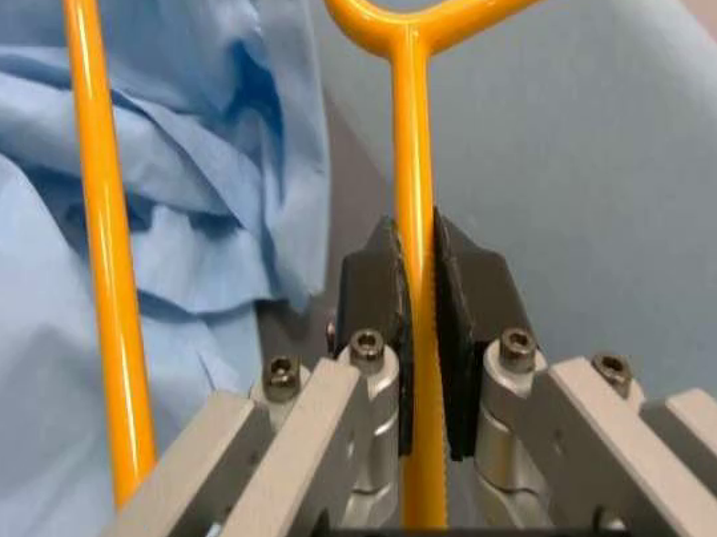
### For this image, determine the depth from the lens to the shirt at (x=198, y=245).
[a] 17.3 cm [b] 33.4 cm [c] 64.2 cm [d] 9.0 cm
[b]

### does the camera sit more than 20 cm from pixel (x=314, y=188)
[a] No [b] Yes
[b]

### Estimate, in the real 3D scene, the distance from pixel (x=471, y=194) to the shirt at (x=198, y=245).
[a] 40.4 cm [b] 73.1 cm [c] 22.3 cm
[a]

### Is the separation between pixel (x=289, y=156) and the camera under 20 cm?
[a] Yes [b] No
[b]

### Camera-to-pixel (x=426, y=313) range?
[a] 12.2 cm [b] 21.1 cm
[a]

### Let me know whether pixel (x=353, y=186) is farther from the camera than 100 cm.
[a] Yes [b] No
[b]

